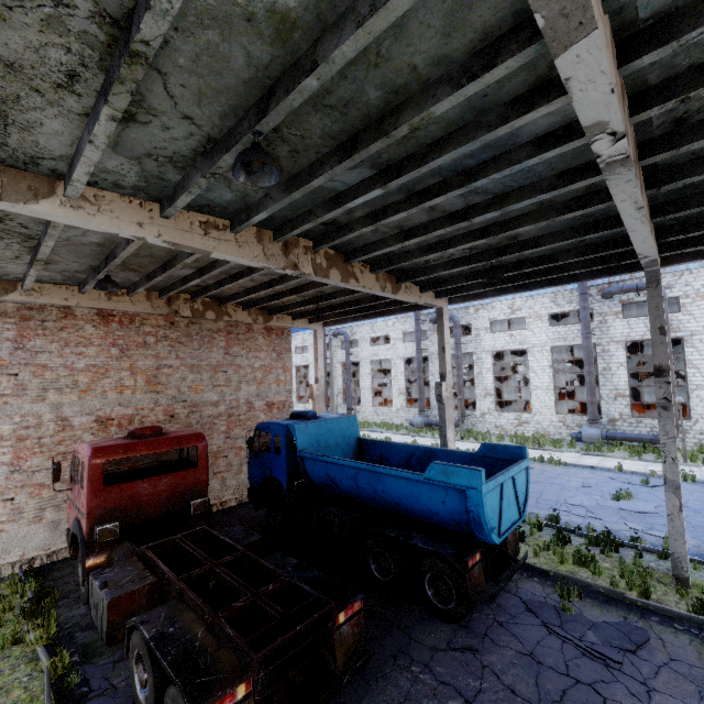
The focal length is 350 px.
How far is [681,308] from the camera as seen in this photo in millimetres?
21828

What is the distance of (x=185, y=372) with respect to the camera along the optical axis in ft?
44.7

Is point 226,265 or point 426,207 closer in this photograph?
point 426,207

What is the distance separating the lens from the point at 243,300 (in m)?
14.3

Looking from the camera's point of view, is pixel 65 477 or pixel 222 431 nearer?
pixel 65 477

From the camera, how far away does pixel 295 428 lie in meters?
10.8

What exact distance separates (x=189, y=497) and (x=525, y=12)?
11.4 m

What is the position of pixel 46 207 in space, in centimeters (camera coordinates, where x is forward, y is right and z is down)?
(489, -424, -201)

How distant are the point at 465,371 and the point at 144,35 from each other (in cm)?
7763

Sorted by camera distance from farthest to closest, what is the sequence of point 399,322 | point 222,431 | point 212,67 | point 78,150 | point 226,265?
point 399,322
point 222,431
point 226,265
point 78,150
point 212,67

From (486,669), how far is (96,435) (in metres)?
12.2

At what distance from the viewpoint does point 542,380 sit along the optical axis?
27.1 meters

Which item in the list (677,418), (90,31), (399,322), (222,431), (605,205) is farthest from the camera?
(399,322)

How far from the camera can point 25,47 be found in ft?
10.0

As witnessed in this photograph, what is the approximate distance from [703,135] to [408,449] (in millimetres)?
9220

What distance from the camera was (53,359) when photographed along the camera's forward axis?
10789mm

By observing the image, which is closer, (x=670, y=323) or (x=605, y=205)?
(x=605, y=205)

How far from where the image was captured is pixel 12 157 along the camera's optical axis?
14.8 ft

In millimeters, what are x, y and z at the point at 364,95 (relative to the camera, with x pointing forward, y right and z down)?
(3949, 142, -2882)

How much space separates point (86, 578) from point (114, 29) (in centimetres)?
989

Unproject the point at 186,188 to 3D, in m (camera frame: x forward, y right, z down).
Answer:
(5.18, -2.44, -2.40)

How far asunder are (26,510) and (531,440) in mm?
26295

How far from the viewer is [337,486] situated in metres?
9.98
